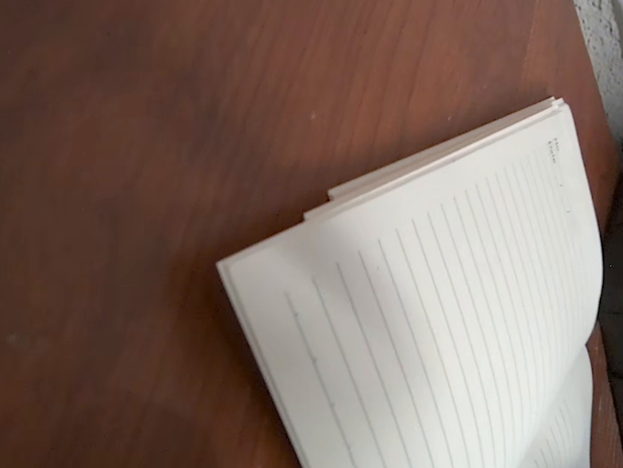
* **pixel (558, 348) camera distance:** 23.5 centimeters
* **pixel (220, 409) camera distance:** 11.1 centimeters
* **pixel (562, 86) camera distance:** 28.0 centimeters
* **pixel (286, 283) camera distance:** 11.3 centimeters
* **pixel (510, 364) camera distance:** 18.8 centimeters
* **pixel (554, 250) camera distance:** 23.0 centimeters
